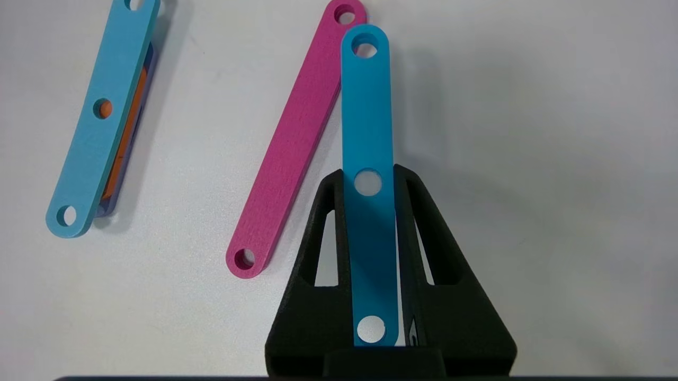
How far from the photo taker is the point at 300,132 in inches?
5.71

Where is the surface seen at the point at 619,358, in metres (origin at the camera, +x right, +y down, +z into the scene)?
(0.109, 0.064, 0.134)

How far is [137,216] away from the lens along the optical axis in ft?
0.527

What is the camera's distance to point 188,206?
158 mm

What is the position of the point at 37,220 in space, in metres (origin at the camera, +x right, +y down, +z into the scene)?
(-0.148, 0.013, 0.167)

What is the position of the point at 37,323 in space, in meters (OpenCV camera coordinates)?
(-0.146, 0.062, 0.165)

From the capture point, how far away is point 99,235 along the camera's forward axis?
163 mm

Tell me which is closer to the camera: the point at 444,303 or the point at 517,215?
the point at 444,303

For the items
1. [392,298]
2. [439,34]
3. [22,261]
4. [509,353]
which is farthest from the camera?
[22,261]

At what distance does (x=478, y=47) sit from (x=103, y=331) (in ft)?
0.697

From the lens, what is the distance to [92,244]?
16.3cm

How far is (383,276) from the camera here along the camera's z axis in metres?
0.123

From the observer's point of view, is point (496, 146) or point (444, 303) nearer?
point (444, 303)

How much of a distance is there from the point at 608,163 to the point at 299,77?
13.1 centimetres

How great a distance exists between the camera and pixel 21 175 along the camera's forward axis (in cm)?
16.9

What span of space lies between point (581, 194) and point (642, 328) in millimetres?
57

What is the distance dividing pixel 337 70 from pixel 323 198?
59mm

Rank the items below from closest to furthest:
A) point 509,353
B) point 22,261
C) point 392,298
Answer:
point 509,353
point 392,298
point 22,261

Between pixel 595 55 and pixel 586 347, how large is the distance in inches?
4.64

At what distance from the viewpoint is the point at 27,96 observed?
0.169m

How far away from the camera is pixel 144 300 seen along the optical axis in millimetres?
159

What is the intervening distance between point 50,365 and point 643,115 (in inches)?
11.21
